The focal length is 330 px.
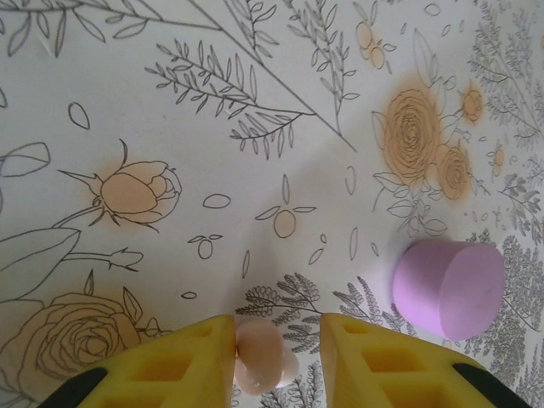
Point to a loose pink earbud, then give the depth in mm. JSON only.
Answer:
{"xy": [263, 361], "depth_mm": 93}

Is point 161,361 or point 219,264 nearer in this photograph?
point 161,361

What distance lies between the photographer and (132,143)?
0.081 m

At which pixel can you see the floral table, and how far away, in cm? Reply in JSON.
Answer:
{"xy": [170, 102], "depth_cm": 8.6}

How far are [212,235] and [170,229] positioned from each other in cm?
1.3

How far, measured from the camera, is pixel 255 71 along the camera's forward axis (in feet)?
0.326

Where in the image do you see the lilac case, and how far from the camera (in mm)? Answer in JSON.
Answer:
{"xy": [449, 287], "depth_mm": 126}

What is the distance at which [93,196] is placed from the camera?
0.078m

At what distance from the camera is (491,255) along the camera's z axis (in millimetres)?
144

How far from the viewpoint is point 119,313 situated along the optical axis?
0.272 feet

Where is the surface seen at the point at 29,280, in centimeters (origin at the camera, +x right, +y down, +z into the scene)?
(-5.4, 1.7, 7.2)

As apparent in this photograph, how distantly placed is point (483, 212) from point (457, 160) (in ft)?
0.145

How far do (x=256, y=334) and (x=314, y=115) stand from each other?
2.87 inches

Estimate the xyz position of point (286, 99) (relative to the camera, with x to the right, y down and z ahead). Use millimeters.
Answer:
(4, -33, 107)

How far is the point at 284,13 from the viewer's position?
104 millimetres

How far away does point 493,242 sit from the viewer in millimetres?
203

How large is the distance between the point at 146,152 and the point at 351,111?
76 mm

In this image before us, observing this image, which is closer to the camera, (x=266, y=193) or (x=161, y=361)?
(x=161, y=361)

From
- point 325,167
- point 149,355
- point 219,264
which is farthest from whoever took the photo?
point 325,167

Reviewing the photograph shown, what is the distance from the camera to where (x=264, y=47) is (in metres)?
0.101
